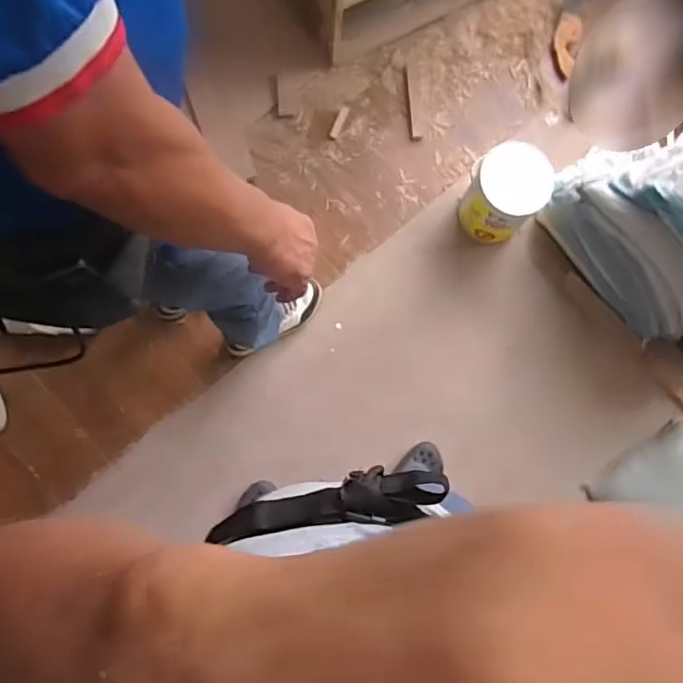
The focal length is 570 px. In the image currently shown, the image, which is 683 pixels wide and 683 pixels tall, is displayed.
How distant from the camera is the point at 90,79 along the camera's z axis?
305 mm

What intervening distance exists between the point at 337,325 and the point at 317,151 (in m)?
0.457

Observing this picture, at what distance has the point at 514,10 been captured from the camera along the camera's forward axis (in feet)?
5.038

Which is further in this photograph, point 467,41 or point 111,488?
point 467,41

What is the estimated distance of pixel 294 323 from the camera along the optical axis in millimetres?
1368

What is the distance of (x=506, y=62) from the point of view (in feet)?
5.039

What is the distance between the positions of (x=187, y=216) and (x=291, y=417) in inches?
38.56

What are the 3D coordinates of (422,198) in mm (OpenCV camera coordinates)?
(205, -360, 1462)

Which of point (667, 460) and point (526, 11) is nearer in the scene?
point (667, 460)

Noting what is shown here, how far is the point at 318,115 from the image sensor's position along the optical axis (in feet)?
4.936

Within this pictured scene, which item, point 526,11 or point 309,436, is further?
point 526,11

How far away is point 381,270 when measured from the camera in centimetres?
144.8

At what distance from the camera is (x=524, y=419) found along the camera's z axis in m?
1.422

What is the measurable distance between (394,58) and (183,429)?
1.090 meters

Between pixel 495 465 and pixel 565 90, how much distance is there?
3.285ft

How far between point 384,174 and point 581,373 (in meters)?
0.710

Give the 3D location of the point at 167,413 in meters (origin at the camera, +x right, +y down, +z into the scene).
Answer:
(-0.422, 0.176, 1.381)

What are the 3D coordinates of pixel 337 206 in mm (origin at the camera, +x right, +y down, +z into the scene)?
(-11, -343, 1475)

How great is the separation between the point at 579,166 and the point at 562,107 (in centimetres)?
24.5

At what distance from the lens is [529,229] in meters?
1.447

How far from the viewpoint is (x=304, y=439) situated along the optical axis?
1.360 meters
